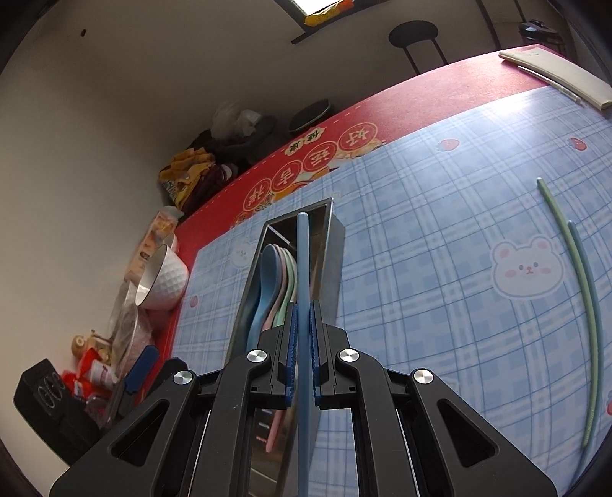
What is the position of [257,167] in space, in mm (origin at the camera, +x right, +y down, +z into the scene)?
(-107, -206, 530)

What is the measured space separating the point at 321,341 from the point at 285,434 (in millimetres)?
147

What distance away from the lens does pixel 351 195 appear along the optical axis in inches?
10.76

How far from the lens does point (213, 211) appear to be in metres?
0.563

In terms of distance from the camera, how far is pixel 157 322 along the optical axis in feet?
1.530

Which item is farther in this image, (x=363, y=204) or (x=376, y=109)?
(x=376, y=109)

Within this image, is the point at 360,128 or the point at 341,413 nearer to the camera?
the point at 341,413

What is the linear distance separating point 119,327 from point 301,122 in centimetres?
102.2

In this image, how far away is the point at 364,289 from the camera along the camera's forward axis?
0.201 meters

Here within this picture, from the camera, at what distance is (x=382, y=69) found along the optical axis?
0.816 metres

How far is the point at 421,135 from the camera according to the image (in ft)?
0.819

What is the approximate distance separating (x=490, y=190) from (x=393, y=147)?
0.149 meters

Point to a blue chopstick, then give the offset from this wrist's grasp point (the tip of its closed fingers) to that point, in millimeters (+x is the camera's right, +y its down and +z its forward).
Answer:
(302,260), offset (-1, -33, 0)

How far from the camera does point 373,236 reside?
0.736 ft

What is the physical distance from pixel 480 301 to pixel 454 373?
0.054 m

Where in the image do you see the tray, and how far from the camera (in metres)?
[333,260], 0.212 metres

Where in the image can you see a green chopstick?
(579,263)

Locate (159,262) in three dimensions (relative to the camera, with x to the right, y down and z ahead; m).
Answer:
(-0.333, 0.018, 0.481)

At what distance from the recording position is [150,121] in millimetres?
896

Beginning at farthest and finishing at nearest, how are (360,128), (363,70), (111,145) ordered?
(363,70) > (111,145) > (360,128)
